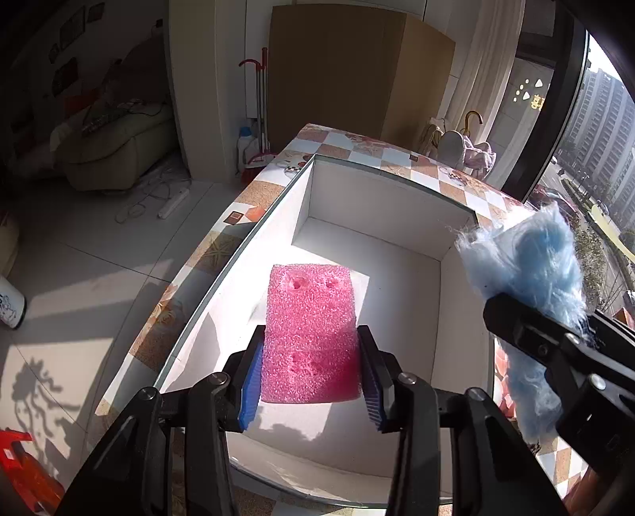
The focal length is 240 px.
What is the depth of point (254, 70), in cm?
79.1
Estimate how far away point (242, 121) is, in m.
1.151
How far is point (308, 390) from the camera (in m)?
0.094
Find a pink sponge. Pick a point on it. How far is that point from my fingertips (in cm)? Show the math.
Where the fingertips would meet: pixel (310, 334), depth: about 13.1 cm
Pink sponge: pixel (312, 351), depth: about 10.3 cm
Ahead = object depth - fingertip depth = 10.3 - 13.1 = -2.8 cm
Right of the fingertips: about 0.1 cm
Down from the fingertips: about 0.1 cm
Total distance = sqrt(ahead^2 + right^2 + down^2) = sqrt((-2.8)^2 + 0.1^2 + 0.1^2) = 2.8 cm
